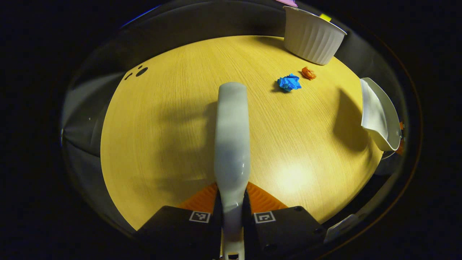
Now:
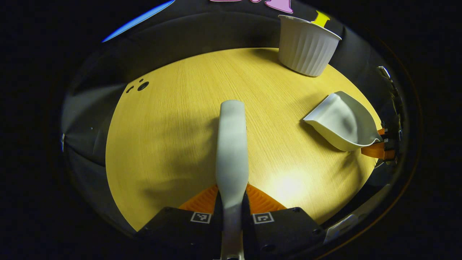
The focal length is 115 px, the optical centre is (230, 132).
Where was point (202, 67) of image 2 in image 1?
[206, 51]
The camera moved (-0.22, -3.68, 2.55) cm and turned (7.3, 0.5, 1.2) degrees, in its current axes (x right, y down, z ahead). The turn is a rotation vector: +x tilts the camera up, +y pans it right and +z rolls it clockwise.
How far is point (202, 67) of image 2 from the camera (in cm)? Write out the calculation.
Match in image 1: (206, 51)
Lens distortion: too large to triangulate
Estimated depth ~ 30.4 cm
